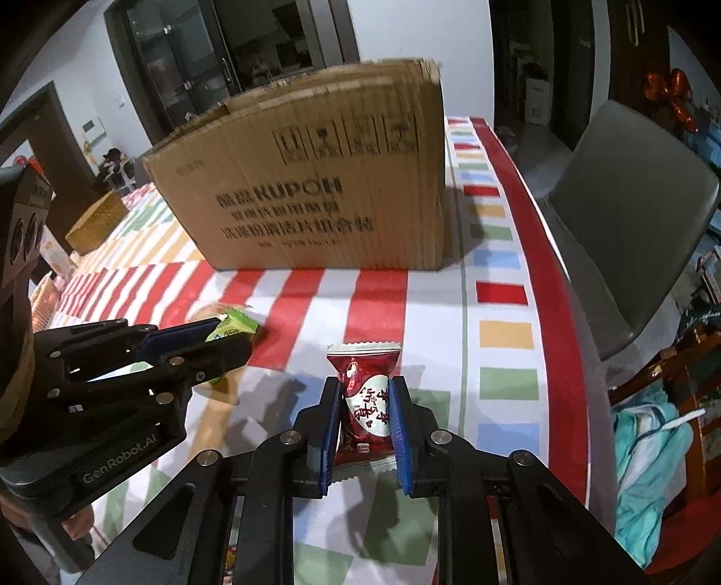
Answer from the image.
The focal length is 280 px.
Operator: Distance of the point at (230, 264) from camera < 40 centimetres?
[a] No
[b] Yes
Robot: b
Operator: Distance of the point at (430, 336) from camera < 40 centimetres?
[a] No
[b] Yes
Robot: b
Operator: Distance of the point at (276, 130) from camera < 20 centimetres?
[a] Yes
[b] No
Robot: a
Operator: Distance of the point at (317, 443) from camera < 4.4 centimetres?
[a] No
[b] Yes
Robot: a
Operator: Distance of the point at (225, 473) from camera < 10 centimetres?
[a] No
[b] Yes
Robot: b
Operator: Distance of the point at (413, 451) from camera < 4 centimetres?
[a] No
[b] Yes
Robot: a
